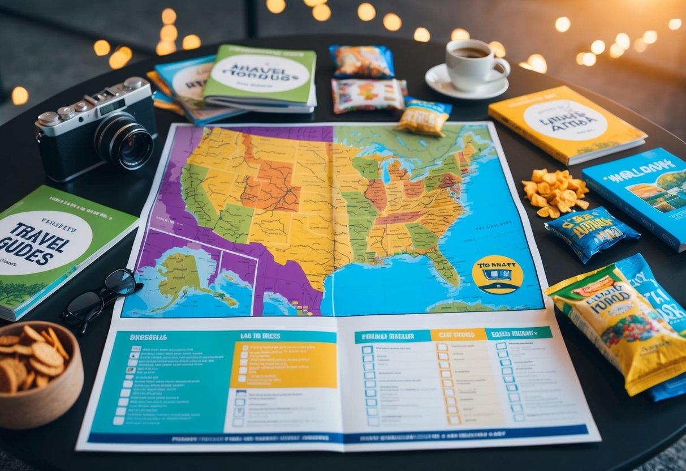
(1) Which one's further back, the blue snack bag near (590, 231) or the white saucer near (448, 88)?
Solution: The white saucer.
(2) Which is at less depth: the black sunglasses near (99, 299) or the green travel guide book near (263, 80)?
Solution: The black sunglasses.
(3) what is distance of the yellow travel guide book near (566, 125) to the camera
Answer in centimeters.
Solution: 124.5 centimeters.
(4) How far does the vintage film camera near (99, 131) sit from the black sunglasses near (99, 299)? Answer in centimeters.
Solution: 24.3 centimeters.
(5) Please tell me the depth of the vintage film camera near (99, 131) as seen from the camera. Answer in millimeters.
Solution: 1150 millimeters.
